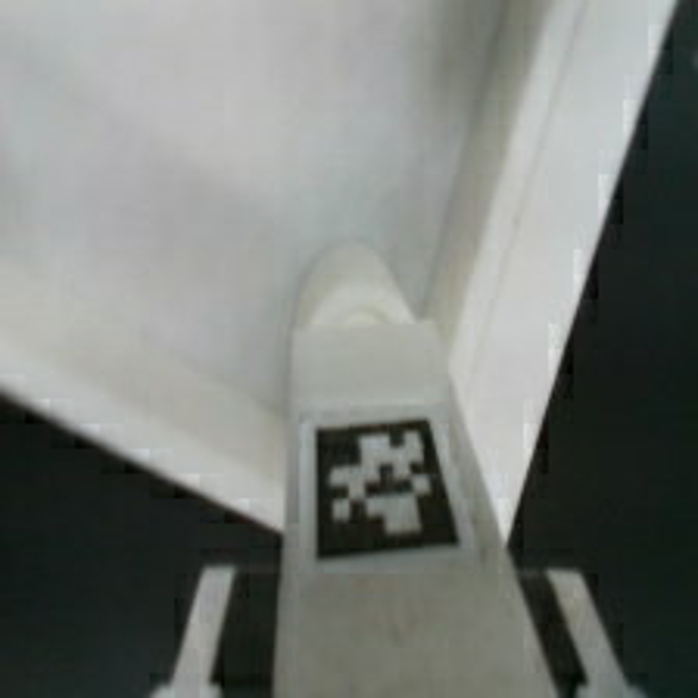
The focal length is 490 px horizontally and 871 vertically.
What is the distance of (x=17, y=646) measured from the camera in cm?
15.1

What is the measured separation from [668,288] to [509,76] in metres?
0.08

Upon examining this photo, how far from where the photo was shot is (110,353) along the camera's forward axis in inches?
5.01

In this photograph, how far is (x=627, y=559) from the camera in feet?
0.57

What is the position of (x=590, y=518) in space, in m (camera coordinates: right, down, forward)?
(0.081, 0.034, 0.170)

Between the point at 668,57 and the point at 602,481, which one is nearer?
the point at 668,57

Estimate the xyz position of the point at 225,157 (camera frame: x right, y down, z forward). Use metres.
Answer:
(-0.035, -0.029, 0.134)

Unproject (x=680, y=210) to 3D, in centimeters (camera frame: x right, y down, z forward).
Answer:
(10.3, -2.4, 15.5)

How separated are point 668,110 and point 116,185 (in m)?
0.16

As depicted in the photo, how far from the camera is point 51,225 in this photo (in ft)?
0.43

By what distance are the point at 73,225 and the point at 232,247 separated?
41mm

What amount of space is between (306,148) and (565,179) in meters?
0.07

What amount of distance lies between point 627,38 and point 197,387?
0.12 metres

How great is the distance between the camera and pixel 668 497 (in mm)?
173

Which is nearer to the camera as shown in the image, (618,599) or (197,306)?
(197,306)

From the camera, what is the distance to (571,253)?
0.403ft

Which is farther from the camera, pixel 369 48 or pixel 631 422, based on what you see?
pixel 631 422

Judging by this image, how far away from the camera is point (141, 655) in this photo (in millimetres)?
156

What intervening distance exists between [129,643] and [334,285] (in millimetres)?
94

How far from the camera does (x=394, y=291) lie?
12.8 centimetres

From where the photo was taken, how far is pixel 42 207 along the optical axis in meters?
0.13
